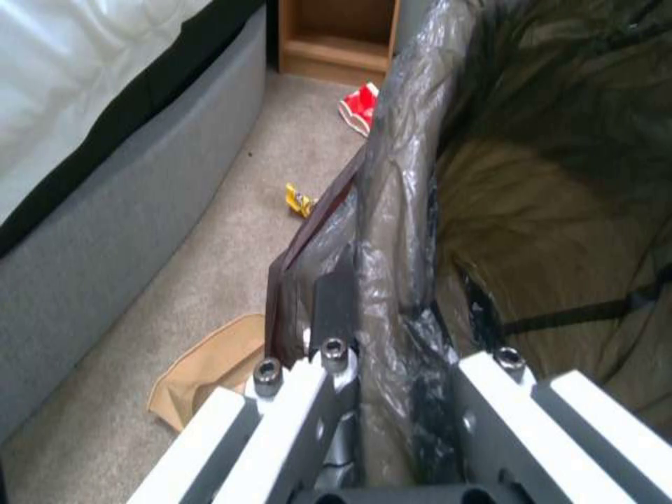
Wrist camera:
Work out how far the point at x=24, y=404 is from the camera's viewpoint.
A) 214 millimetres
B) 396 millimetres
B)
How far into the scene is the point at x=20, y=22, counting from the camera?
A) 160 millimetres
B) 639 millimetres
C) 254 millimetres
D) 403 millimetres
C)
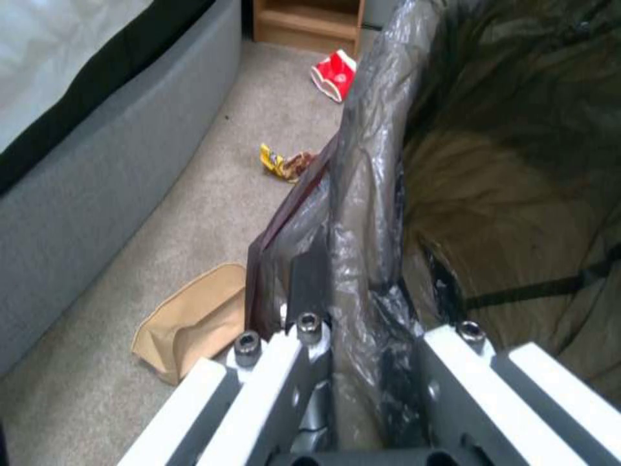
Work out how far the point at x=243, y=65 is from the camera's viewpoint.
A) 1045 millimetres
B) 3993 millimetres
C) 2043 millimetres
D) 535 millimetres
A)
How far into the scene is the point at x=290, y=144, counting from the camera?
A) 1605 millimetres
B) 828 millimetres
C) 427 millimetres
B)
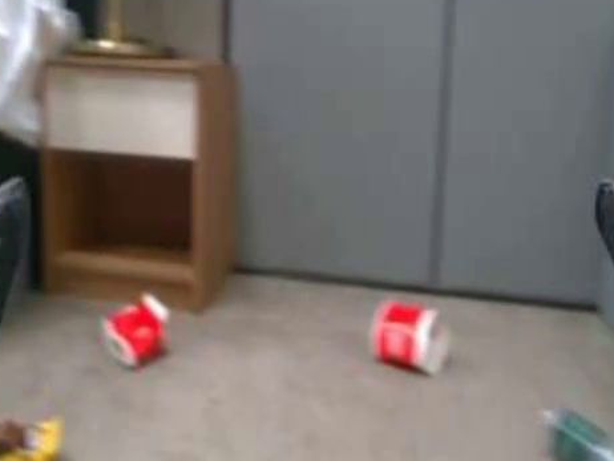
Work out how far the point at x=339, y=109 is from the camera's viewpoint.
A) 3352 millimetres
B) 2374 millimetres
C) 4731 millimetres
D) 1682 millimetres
D)
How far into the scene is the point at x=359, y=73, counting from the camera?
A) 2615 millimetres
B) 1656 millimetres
B)
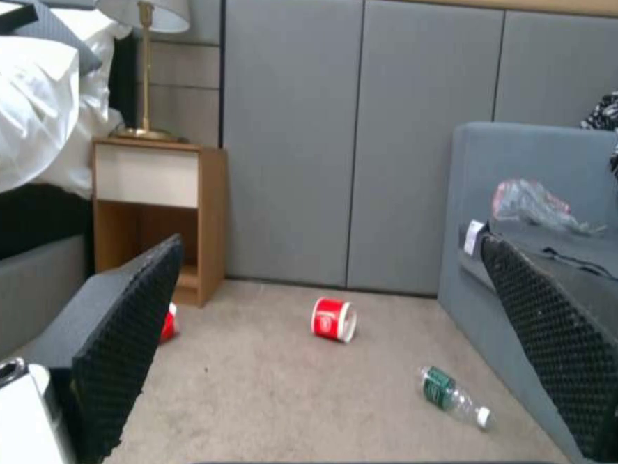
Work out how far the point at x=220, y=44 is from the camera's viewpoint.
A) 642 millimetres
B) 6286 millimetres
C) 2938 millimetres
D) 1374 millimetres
D)
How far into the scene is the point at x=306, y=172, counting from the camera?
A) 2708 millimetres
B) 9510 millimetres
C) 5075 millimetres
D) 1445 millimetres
D)
